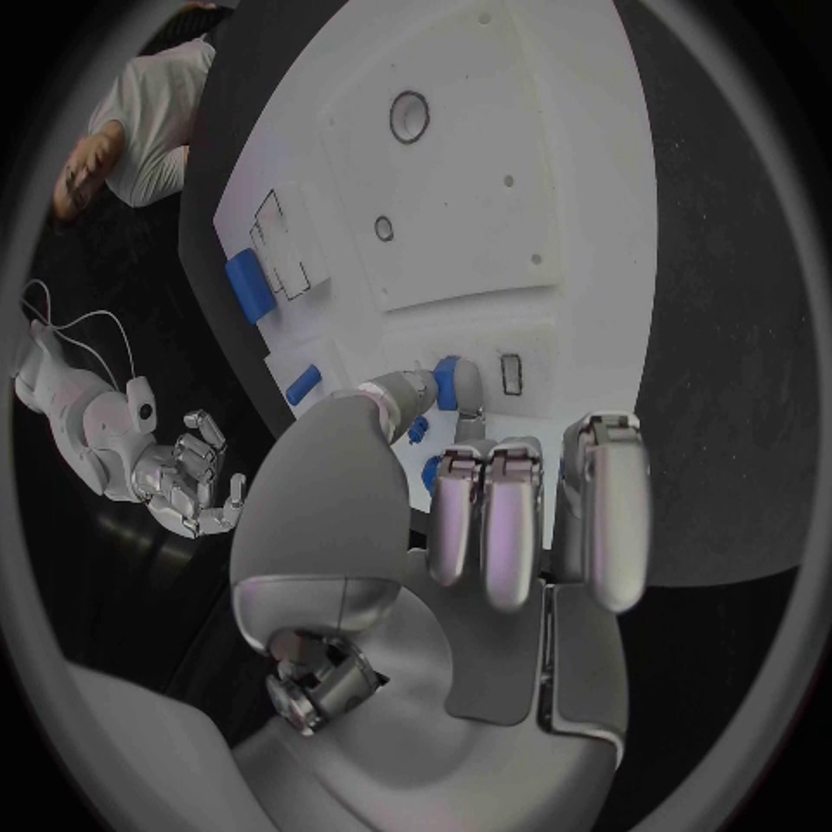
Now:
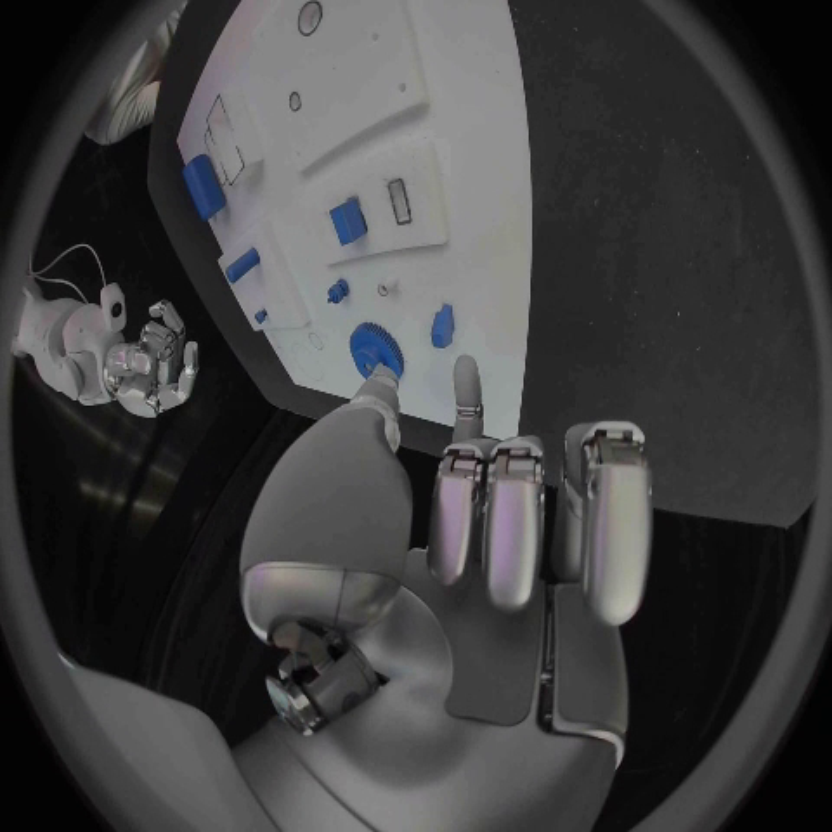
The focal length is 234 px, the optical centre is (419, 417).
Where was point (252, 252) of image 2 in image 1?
[312, 370]
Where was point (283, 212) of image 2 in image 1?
[353, 339]
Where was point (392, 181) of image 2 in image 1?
[507, 354]
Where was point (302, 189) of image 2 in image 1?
[382, 324]
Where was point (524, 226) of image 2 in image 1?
[627, 407]
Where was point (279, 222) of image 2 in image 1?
[348, 347]
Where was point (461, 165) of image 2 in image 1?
[580, 348]
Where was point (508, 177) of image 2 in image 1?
[623, 366]
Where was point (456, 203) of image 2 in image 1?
[568, 382]
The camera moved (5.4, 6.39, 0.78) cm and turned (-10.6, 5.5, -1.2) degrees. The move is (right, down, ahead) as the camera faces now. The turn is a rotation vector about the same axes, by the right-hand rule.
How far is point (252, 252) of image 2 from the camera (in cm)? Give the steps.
Same point in image 1: (312, 370)
Lens distortion: too large to triangulate
Depth ~ 18.5 cm
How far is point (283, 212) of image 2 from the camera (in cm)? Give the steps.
Same point in image 1: (353, 339)
Lens distortion: too large to triangulate
Depth ~ 16.2 cm
